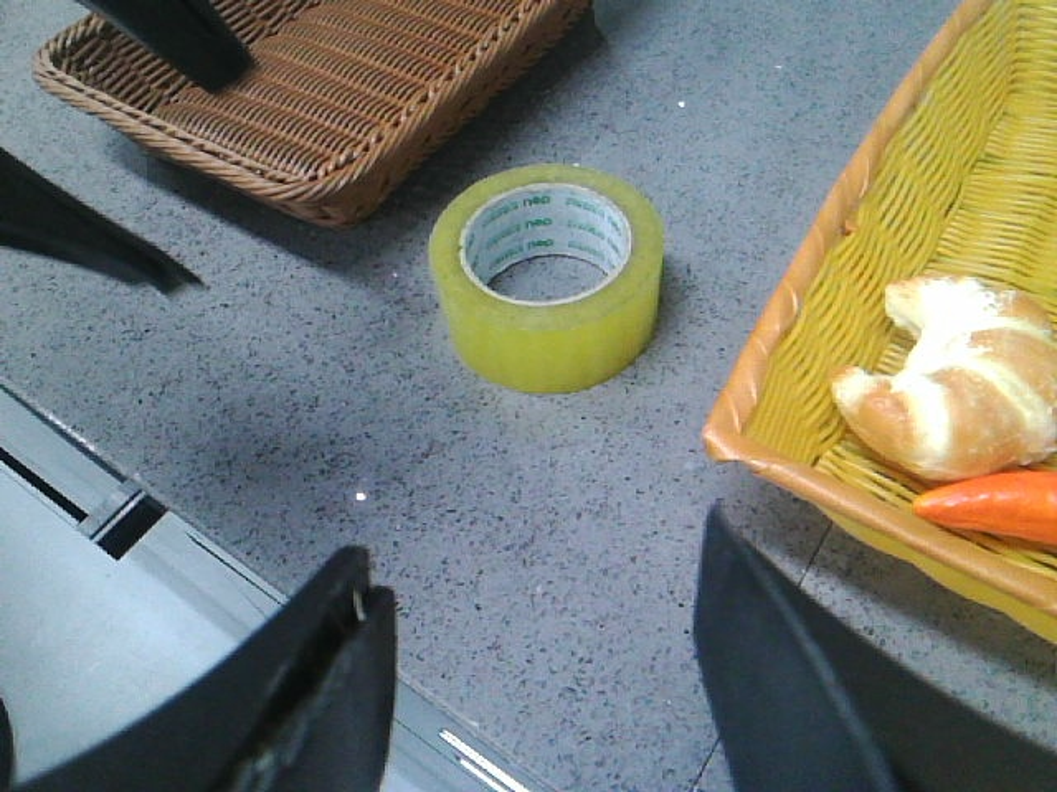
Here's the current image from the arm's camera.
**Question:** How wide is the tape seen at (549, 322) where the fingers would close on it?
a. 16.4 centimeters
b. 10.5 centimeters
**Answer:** b

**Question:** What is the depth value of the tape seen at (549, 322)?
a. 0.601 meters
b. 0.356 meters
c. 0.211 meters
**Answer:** b

